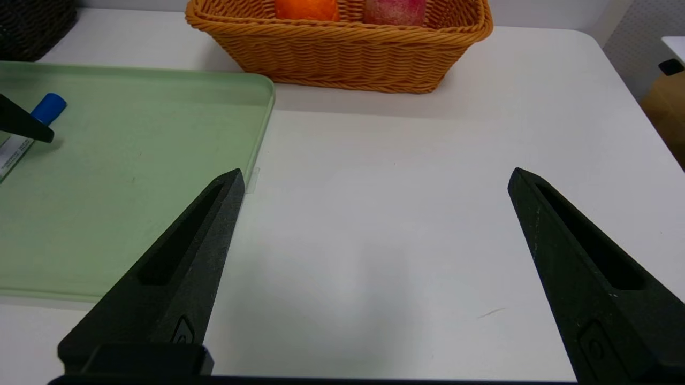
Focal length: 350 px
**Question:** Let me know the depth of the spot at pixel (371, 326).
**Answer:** 235 mm

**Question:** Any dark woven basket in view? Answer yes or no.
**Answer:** yes

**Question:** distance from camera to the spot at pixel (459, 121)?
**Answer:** 372 mm

